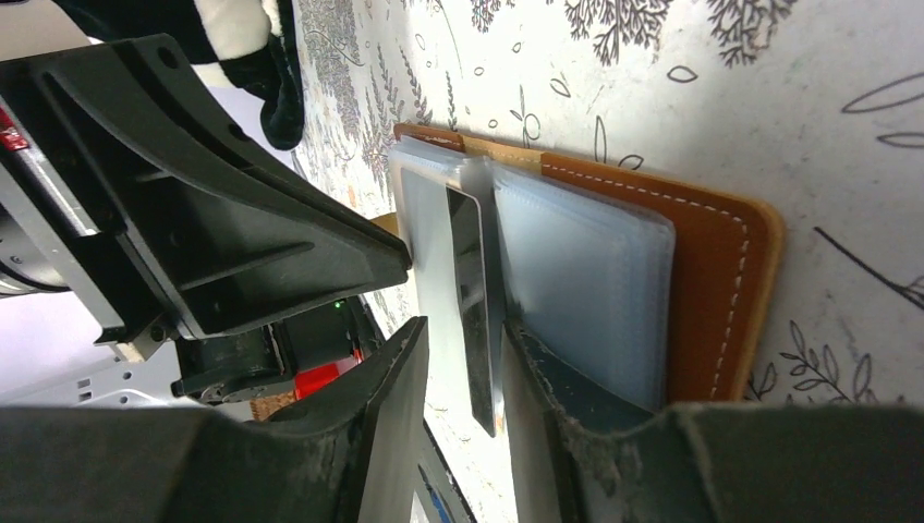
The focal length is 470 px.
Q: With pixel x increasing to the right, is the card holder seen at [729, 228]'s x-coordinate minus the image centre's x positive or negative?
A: positive
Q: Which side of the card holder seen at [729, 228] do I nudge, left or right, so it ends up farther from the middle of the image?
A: left
